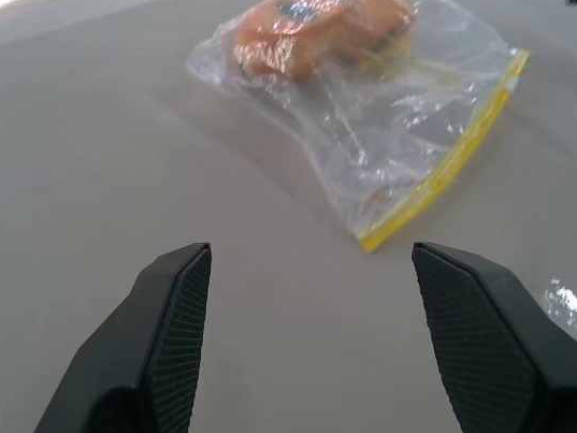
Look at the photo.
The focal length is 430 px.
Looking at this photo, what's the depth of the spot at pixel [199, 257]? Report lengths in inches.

3.5 inches

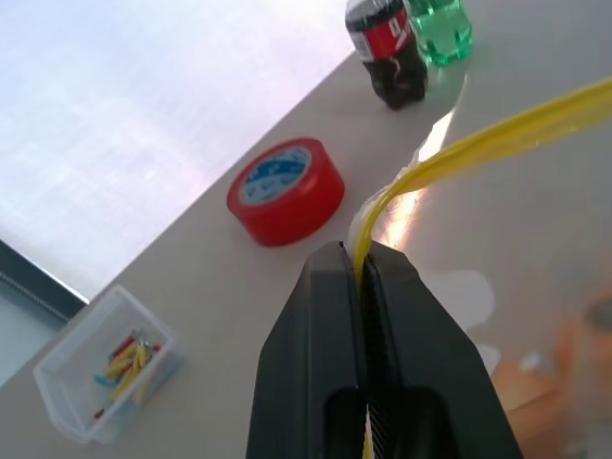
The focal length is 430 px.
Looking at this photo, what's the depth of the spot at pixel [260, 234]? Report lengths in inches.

16.1 inches

